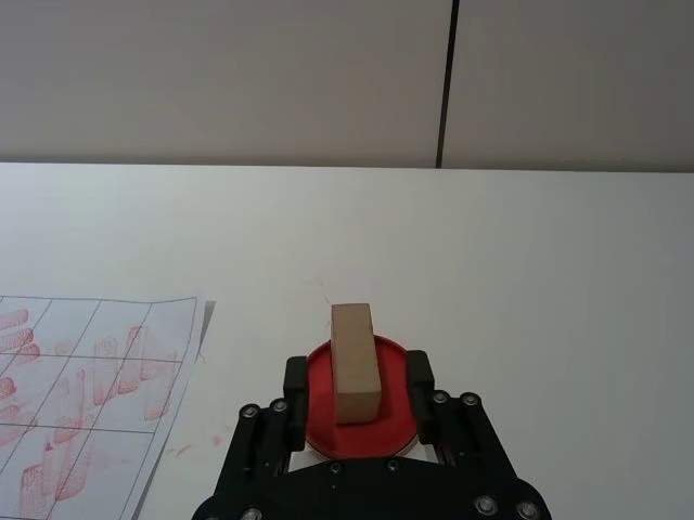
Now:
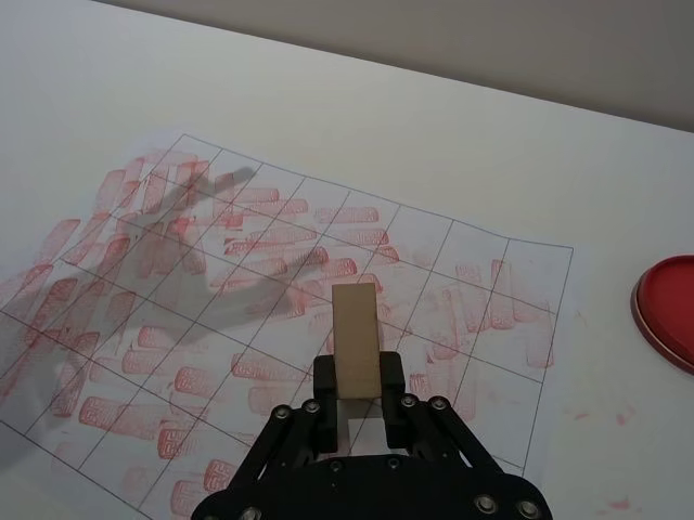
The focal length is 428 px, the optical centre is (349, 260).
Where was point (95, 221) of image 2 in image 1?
out of view
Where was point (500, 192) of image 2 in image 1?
[146, 268]
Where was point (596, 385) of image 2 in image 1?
[207, 419]
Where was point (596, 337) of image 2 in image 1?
[213, 375]
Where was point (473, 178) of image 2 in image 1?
[124, 261]
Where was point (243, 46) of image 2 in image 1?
out of view
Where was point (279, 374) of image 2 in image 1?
out of view
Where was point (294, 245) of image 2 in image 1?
out of view
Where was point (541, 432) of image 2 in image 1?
[145, 481]
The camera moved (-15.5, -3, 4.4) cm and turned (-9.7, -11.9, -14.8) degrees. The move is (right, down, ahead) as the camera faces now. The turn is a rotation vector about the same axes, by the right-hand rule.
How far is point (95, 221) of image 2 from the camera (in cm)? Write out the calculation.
Same point in image 1: out of view, so can't triangulate
Depth by eye: about 27.0 cm
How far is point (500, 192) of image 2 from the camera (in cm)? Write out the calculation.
Same point in image 1: (146, 268)
Lens distortion: small
With the camera's turn undone = (146, 268) rotated by (9.7, 11.9, 14.8) degrees = (256, 159)
Parallax in x = 256 - 500 = -244 px
Pixels from centre = 256 - 349 = -93 px
Depth = (focal length * move right - pixels from centre * move ahead) / parallax = (428 * (-15.5) - (-93) * 4.4) / (-244) = (-6634 - (-409.2)) / (-244) = -6224.8 / (-244) = 25.5 cm
